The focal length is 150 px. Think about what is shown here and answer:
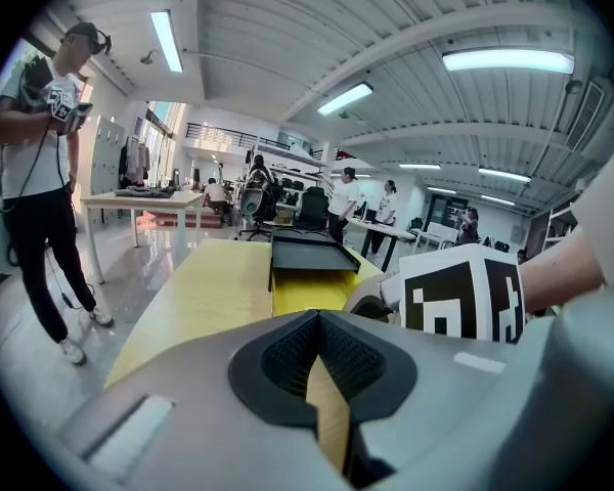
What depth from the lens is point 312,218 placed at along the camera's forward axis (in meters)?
7.525

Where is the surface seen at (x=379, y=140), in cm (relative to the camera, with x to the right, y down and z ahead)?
(447.4, -664.2, 797.5)

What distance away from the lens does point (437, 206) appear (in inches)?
503.00

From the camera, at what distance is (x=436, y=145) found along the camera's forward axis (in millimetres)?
6470

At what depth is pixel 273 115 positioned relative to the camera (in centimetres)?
734.4

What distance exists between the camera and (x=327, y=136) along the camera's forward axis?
31.312 ft

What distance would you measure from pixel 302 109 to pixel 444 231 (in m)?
10.446

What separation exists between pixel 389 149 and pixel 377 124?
344.9 cm

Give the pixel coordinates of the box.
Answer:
(306,251)

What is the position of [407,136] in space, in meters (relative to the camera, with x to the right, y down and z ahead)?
(5.371, -5.906, 6.263)

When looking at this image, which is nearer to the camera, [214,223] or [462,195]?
[214,223]

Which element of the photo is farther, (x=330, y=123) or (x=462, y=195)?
(x=462, y=195)

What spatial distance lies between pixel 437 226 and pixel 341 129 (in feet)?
27.991

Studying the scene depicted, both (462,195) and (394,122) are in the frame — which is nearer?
(394,122)

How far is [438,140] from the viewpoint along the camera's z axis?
5.894m

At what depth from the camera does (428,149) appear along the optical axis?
732.5cm

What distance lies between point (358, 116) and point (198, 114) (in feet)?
36.971

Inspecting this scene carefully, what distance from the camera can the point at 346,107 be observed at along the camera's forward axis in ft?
19.334
